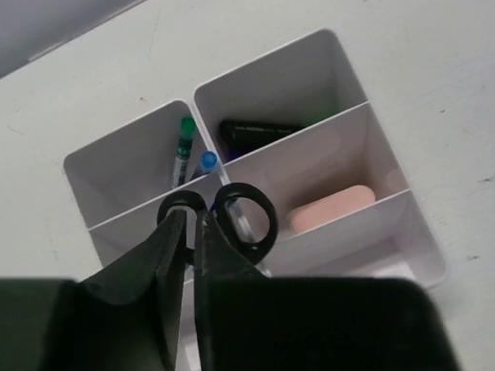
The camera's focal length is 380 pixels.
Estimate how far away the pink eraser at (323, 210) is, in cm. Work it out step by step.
Actual size ≈ 6.3 cm
Endpoints: (290, 224), (373, 191)
Size in pixels = √((373 − 290)² + (224 − 191)²) = 89 px
Depth = focal length × actual size ÷ size in pixels = 380 × 6.3 ÷ 89 = 26.9 cm
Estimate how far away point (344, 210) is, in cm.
26.6
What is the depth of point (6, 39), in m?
0.551
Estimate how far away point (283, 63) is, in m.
0.238
